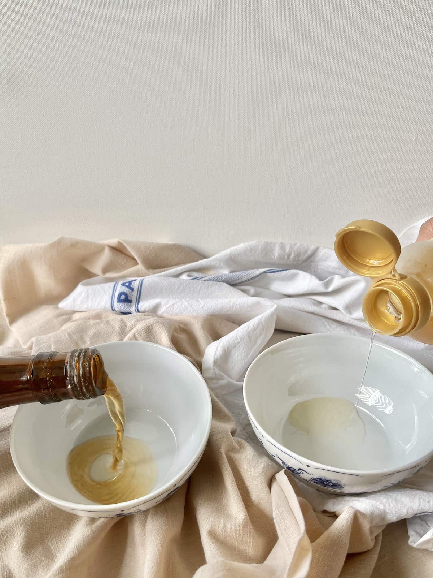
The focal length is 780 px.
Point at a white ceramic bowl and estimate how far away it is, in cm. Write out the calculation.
Location: (149, 419)
Edges: (19, 473), (206, 388)
Span in the image = sqrt((206 - 19)**2 + (473 - 388)**2) = 205 px
Real span ~ 14.6 cm
Distance = focal length * real span / span in the image = 780 * 14.6 / 205 = 55.6 cm
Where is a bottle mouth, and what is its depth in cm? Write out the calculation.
Location: (86, 373)
Edges: (83, 347), (89, 399)
Span in the image = sqrt((89 - 83)**2 + (399 - 347)**2) = 52 px
Real span ~ 3.1 cm
Distance = focal length * real span / span in the image = 780 * 3.1 / 52 = 46.5 cm
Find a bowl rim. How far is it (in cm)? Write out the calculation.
Location: (146, 496)
Edges: (40, 496), (210, 402)
Span in the image = sqrt((210 - 40)**2 + (496 - 402)**2) = 194 px
Real span ~ 11.6 cm
Distance = focal length * real span / span in the image = 780 * 11.6 / 194 = 46.6 cm
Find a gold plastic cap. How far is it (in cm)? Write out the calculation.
Location: (368, 248)
Edges: (335, 237), (398, 258)
Span in the image = sqrt((398 - 335)**2 + (258 - 237)**2) = 66 px
Real span ~ 4.2 cm
Distance = focal length * real span / span in the image = 780 * 4.2 / 66 = 49.6 cm
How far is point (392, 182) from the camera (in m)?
0.59
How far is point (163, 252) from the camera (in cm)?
65.6
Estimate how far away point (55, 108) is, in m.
0.59
